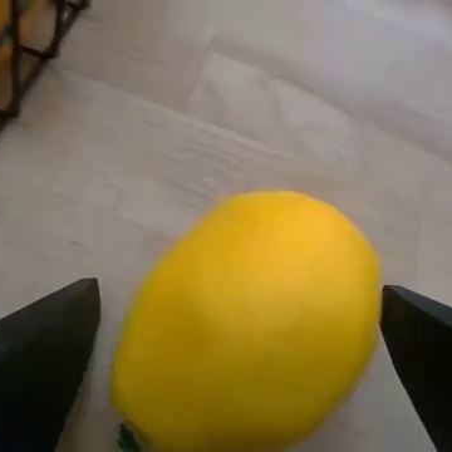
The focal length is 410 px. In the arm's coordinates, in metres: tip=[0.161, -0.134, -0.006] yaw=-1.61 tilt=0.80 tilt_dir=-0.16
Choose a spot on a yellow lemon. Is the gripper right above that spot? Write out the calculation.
Yellow lemon: pixel (247, 315)
Going straight down, the gripper lands at: (245, 298)
Gap right in the picture ≈ -0.007 m
Gap up in the picture ≈ -0.013 m
Picture right, in the arm's axes = (cos(yaw), sin(yaw)) = (cos(-1.61), sin(-1.61)) = (-0.039, -0.999)
Picture up, in the arm's axes = (-sin(yaw), cos(yaw)) = (0.999, -0.039)
Move = gap right × picture right + gap up × picture up = -0.007 × (-0.039, -0.999) + (-0.013) × (0.999, -0.039) = (-0.013, 0.007) m
Target = tip + move = (0.161, -0.134) + (-0.013, 0.007) = (0.148, -0.127) m
Distance to move = √((-0.013)² + 0.007²) = 0.015 m
Lined up (within 0.02 m)? 0.015 < 0.02, so yes
